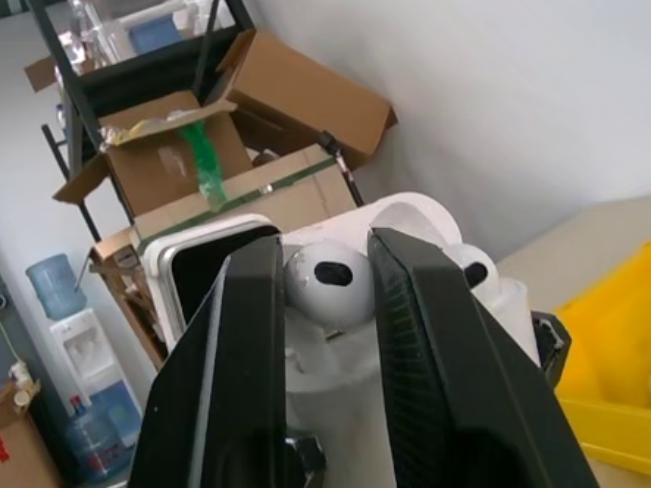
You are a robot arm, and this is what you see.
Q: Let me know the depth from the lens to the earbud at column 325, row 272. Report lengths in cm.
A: 10 centimetres
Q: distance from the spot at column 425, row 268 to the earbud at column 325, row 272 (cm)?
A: 2 centimetres
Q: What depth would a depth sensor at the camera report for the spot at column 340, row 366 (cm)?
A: 10 centimetres
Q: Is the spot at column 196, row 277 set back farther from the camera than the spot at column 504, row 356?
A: yes
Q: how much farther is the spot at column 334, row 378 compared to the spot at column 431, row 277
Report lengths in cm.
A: 2 centimetres
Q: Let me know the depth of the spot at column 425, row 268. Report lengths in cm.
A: 8 centimetres
